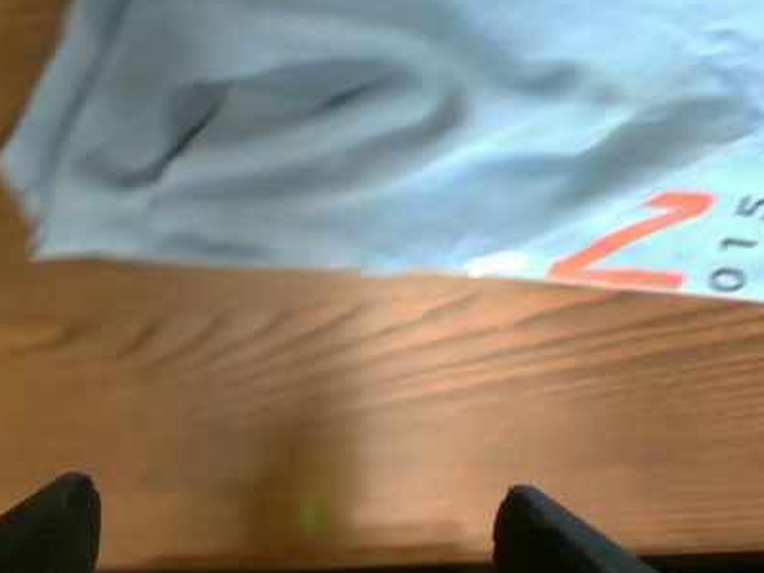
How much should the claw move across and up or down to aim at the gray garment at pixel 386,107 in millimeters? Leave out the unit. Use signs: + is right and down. (29, -35)
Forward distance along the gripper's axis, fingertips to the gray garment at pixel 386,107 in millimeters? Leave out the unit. 144
